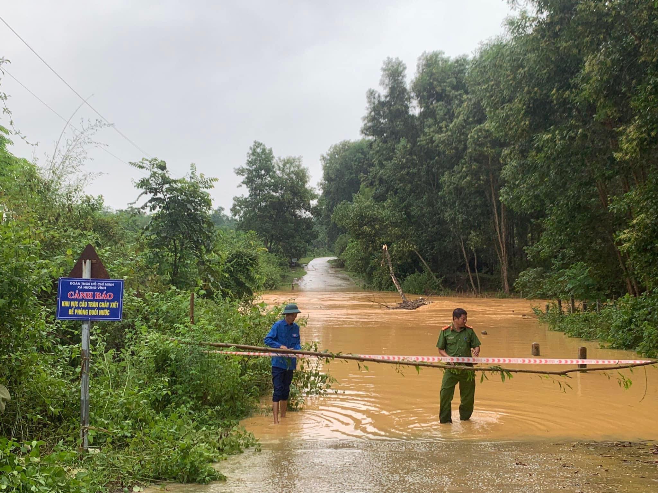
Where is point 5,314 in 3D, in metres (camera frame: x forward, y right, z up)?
(5.27, -2.99, -0.62)

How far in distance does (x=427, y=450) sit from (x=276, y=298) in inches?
1216

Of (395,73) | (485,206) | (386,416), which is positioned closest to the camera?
(386,416)

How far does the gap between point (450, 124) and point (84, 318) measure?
32.3 m

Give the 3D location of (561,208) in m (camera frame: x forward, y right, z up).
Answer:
(18.98, 7.72, 1.27)

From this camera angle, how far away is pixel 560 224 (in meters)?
19.5

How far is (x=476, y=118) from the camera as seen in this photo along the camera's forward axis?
107 ft

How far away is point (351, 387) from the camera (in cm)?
1062

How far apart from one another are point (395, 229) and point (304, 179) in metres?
23.1

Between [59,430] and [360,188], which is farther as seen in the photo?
[360,188]

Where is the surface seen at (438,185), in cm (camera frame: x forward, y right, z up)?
(3978, 762, 429)

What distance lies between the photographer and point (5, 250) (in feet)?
17.2

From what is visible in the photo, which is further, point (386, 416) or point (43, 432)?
point (386, 416)

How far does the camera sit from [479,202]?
3462cm

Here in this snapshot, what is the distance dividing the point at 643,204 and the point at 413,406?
765 centimetres

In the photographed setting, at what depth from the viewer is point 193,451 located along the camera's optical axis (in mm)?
5418

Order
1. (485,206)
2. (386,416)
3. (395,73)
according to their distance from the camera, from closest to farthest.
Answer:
(386,416)
(485,206)
(395,73)

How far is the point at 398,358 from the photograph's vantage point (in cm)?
783

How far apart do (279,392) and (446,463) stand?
2.79 metres

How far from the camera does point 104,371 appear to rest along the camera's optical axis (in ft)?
23.3

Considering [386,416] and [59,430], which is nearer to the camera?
[59,430]

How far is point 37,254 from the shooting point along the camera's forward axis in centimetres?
722

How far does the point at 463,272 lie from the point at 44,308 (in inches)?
1531
